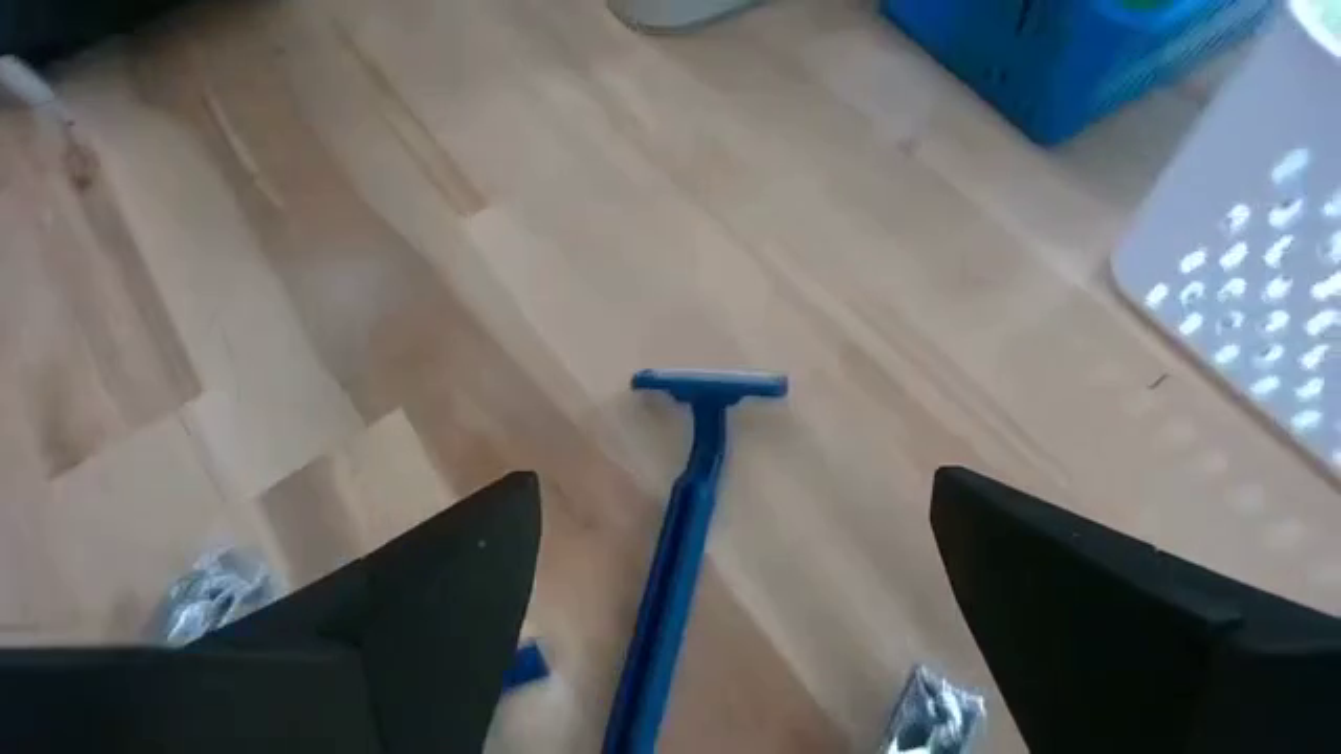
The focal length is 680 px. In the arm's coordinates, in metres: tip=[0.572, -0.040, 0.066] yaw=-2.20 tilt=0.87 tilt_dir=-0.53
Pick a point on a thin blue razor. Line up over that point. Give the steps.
Thin blue razor: pixel (675, 522)
Where the gripper would land: (755, 581)
Gap right in the image ≈ -0.019 m
Gap up in the image ≈ 0.013 m
Image right, in the arm's axes = (cos(yaw), sin(yaw)) = (cos(-2.20), sin(-2.20)) = (-0.589, -0.808)
Image up, in the arm's axes = (-sin(yaw), cos(yaw)) = (0.808, -0.589)
Move = gap right × image right + gap up × image up = -0.019 × (-0.589, -0.808) + 0.013 × (0.808, -0.589) = (0.022, 0.008) m
Target = tip + move = (0.572, -0.040) + (0.022, 0.008) = (0.594, -0.032) m
Length of the move = √(0.022² + 0.008²) = 0.023 m
Lined up before the move (within 0.02 m)? 0.023 ≥ 0.02, so no
